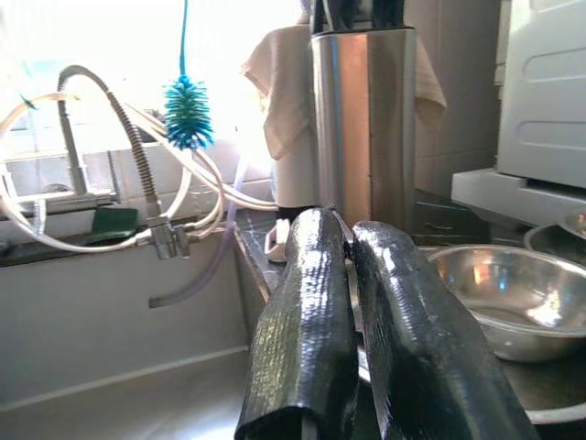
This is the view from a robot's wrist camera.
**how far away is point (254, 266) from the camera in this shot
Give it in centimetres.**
43.1

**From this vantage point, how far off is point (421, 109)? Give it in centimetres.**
54.0

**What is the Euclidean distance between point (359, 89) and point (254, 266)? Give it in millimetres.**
230

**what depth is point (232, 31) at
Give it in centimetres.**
59.0

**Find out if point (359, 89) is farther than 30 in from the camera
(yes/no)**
no

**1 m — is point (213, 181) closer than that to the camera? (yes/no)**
yes

